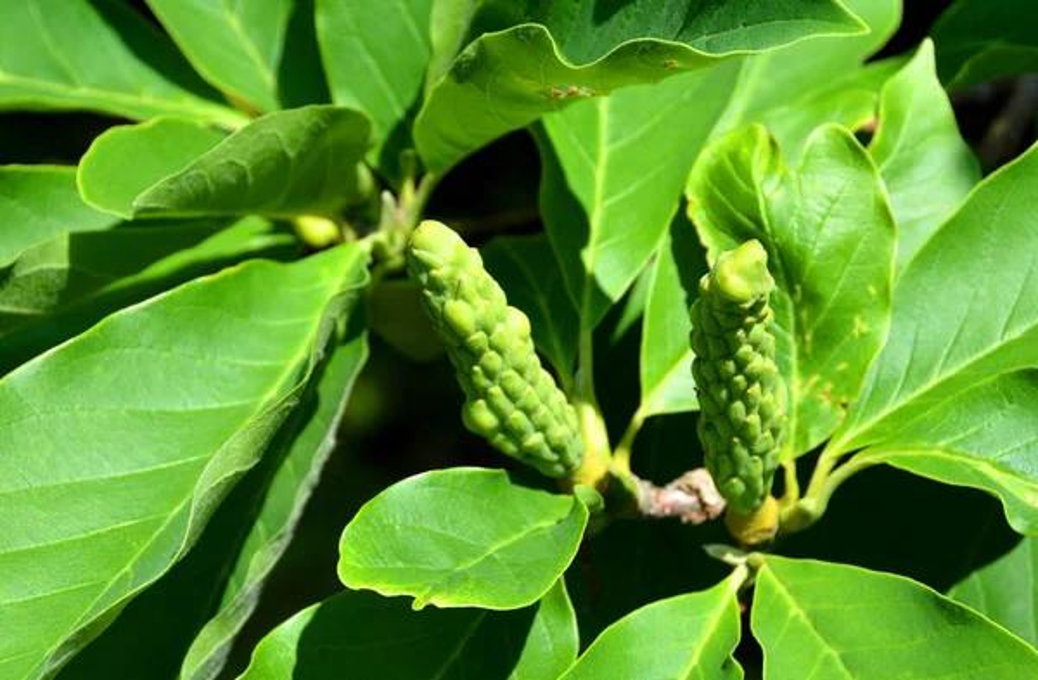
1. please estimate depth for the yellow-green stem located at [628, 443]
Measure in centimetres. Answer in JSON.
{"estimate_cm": 40.0}
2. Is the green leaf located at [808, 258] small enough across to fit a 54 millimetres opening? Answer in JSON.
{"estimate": true}
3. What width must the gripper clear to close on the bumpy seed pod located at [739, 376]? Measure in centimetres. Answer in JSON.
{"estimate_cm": 1.6}
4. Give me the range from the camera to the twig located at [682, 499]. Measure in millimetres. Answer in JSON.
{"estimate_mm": 396}
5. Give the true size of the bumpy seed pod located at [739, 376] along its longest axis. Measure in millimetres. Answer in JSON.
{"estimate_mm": 48}
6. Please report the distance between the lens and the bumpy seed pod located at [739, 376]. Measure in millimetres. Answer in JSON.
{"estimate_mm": 343}
